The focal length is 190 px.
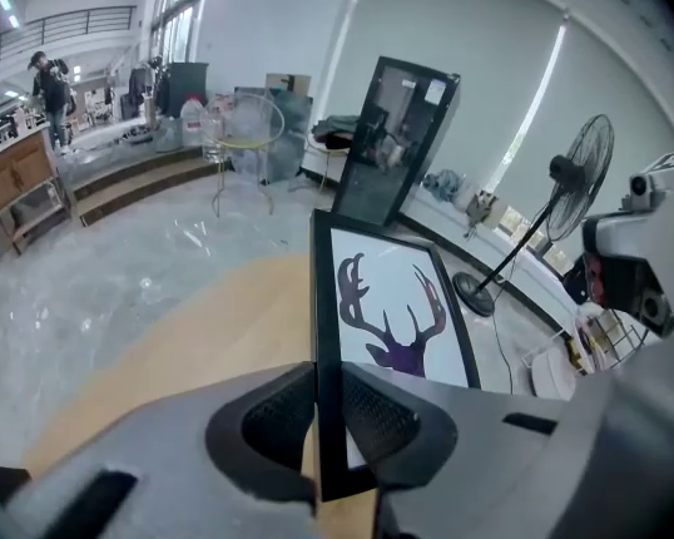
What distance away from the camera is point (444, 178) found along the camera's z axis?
1.426 metres

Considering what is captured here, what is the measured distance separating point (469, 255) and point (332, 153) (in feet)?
4.895

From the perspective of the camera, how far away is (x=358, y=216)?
114.4 centimetres

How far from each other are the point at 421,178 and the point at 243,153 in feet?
5.146

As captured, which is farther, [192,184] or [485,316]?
[192,184]

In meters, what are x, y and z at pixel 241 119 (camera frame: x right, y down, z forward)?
(-0.826, -1.338, 1.283)

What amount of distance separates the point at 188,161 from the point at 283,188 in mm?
1060

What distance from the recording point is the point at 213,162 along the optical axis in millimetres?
1500

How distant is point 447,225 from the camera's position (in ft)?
5.126

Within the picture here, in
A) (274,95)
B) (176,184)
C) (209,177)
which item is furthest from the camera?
(209,177)

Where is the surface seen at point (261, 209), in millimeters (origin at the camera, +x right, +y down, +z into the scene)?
(-558, -445, 1298)

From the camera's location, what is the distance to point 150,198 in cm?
104.5

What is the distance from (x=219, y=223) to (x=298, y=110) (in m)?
1.241

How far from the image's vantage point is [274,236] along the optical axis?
1.131 meters

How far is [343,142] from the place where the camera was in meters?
1.292

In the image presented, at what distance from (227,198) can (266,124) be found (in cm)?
68.2

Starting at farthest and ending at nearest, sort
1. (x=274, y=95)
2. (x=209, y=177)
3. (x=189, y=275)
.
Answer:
1. (x=209, y=177)
2. (x=274, y=95)
3. (x=189, y=275)

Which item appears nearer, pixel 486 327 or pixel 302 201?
pixel 486 327

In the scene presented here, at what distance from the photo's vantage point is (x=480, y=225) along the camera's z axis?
141.6 cm

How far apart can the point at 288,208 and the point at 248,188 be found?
18.45 inches

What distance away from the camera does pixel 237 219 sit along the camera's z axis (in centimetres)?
114.6

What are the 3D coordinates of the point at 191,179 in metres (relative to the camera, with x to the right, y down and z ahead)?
(-1.322, -0.829, 1.344)

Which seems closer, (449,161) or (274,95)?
(274,95)
